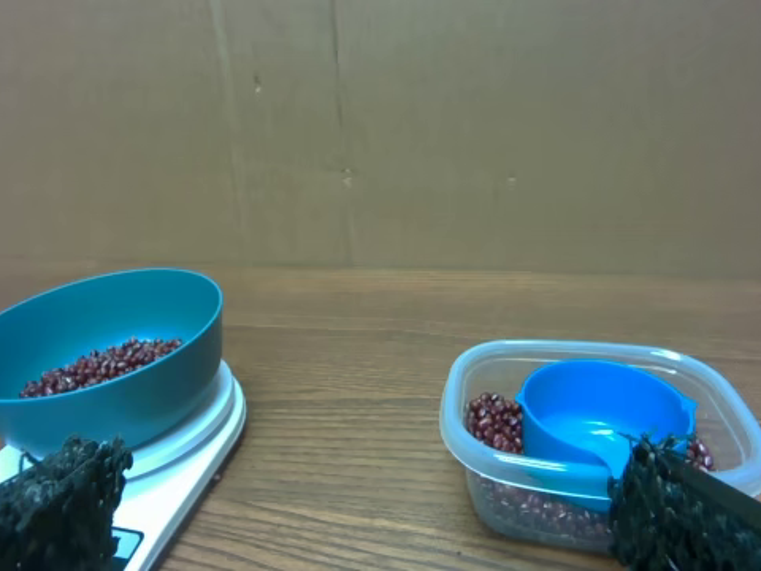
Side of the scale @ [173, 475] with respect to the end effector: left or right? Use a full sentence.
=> To line up with the scale @ [173, 475], the gripper must shift left.
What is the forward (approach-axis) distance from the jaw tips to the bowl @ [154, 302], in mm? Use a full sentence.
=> Ignoring sideways offset, the bowl @ [154, 302] is ahead of the fingertips along the gripper's pointing direction by 302 millimetres.
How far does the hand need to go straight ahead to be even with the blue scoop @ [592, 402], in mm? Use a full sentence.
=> To be level with the blue scoop @ [592, 402], the gripper must still advance 188 millimetres.
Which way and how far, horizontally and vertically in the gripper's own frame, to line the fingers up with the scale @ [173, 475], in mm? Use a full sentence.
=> The alignment correction needed for the scale @ [173, 475] in the gripper's frame is 126 millimetres left and 170 millimetres down.
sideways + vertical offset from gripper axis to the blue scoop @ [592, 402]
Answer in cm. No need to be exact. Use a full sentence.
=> The alignment correction needed for the blue scoop @ [592, 402] in the end effector's frame is 13 centimetres right and 13 centimetres down.
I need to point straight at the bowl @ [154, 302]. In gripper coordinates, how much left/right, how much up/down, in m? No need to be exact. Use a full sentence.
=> The in-plane displacement from the gripper axis to the bowl @ [154, 302] amounts to 0.18 metres left and 0.12 metres down.
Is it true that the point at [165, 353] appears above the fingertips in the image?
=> Yes.
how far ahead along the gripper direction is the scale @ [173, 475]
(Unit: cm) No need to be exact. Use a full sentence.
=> Measured along the approach axis, the fingertips are short of the scale @ [173, 475] by 17 centimetres.
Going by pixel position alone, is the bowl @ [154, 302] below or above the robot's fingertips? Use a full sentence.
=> In the photo, the bowl @ [154, 302] is above the robot's fingertips.
